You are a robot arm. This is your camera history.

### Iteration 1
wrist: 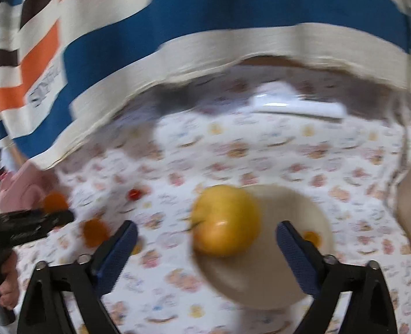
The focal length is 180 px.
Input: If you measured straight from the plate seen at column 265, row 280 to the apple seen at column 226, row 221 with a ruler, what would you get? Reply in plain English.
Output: I get 3.8 inches.
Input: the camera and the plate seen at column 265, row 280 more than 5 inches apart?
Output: Yes.
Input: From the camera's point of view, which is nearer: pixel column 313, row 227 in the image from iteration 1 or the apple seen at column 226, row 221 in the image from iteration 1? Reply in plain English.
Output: The nearer one is the apple seen at column 226, row 221 in the image from iteration 1.
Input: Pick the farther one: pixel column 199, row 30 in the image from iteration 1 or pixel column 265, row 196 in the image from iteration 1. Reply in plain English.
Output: Pixel column 265, row 196 in the image from iteration 1 is further away.

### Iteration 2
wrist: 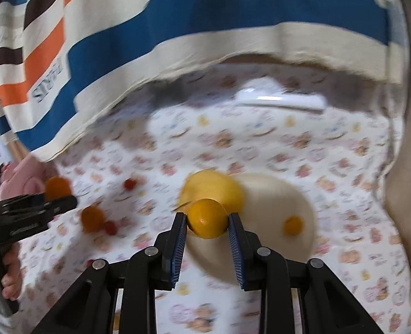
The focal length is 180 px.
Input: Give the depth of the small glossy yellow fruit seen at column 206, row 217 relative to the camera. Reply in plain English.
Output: I'd estimate 4.4 inches.
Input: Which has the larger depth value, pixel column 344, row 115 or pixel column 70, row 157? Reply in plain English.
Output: My answer is pixel column 70, row 157.
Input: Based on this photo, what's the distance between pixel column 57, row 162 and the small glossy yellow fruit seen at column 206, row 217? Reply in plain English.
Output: My estimate is 20.7 inches.

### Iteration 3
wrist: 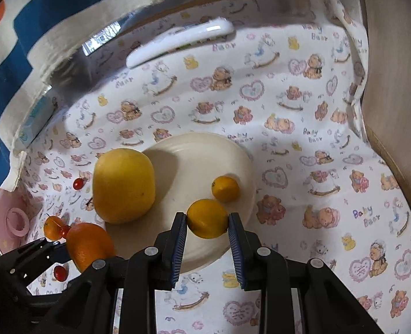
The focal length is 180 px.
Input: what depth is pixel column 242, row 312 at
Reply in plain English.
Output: I'd estimate 4.6 inches.
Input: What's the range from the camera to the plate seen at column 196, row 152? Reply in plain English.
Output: Approximately 9.7 inches.
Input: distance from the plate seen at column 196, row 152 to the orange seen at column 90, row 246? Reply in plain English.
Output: Approximately 7.0 inches.
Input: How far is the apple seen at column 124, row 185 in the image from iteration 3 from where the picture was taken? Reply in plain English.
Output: That's 6.4 inches.
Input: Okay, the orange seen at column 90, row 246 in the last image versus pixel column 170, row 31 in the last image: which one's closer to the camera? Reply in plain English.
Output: The orange seen at column 90, row 246 in the last image is closer.

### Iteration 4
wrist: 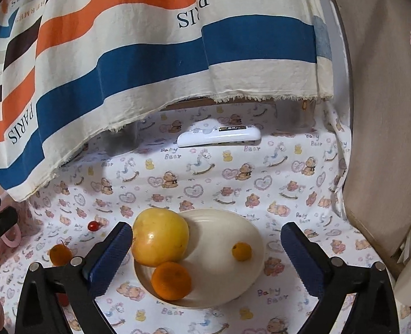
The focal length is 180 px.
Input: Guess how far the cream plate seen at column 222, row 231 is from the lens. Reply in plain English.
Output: Its depth is about 11.3 inches.
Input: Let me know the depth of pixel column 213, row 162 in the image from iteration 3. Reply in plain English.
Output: It's roughly 9.0 inches from the lens.

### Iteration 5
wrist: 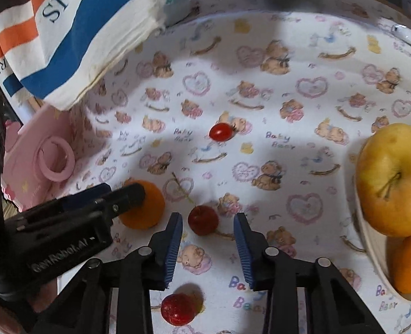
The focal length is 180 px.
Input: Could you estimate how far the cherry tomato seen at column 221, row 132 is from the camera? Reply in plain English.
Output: Around 8.3 inches.
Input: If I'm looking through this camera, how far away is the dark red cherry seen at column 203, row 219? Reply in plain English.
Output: Looks like 5.5 inches.

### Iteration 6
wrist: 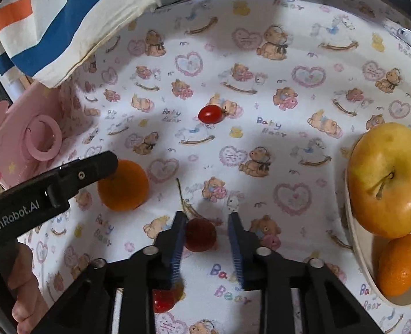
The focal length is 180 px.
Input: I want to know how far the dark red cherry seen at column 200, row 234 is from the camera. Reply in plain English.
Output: I'd say 4.4 inches.
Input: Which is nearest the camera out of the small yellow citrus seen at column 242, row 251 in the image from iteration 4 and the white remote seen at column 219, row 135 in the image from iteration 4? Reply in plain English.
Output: The small yellow citrus is in front.
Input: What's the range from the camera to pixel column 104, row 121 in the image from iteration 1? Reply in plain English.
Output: 7.1 inches from the camera.
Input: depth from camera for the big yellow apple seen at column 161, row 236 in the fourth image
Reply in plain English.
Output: Roughly 8.0 inches.
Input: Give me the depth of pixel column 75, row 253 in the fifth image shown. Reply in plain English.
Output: The camera is 2.3 inches from pixel column 75, row 253 in the fifth image shown.
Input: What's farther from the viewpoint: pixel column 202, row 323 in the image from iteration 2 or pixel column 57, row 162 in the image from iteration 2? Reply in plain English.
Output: Pixel column 57, row 162 in the image from iteration 2 is the farther one.
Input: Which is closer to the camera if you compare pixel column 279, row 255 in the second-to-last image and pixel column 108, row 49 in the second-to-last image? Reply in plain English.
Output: Closer: pixel column 279, row 255 in the second-to-last image
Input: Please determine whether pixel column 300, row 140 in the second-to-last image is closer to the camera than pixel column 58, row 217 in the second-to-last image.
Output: No.
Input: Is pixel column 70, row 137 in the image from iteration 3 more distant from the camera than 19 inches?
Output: No.
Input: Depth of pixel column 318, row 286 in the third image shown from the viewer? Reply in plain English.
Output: It's roughly 1.9 inches from the lens.
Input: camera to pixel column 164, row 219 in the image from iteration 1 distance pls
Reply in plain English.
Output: That's 11.1 inches.
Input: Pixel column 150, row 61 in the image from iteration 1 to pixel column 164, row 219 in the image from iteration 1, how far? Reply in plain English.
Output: About 9.4 inches, straight-line.
